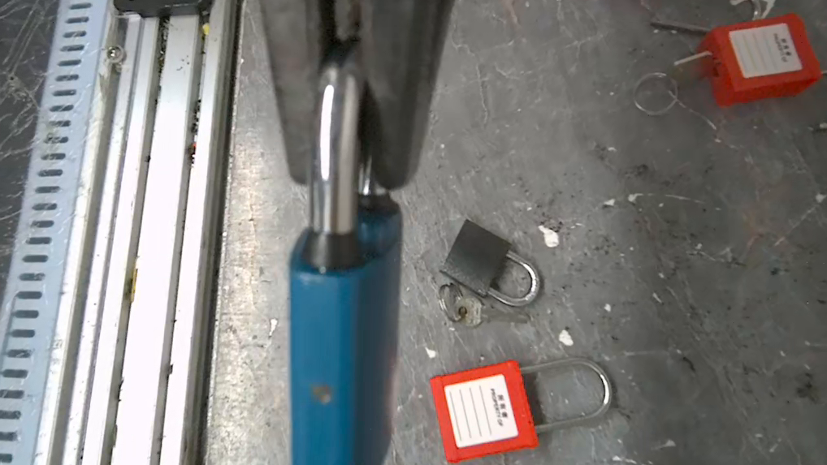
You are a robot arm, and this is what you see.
Q: If the black padlock at column 478, row 256 were in the middle of the frame, which direction, right or left, would the camera turn to put the blue padlock at column 348, row 246 there instead?
A: Left.
Q: Would 'it's to the left of the blue padlock at column 348, row 246' be a correct hint for locating the black padlock at column 478, row 256 in this photo?
A: No.
Q: Is `depth(the blue padlock at column 348, row 246) - depth(the black padlock at column 478, row 256)` negative or positive?
A: Negative.
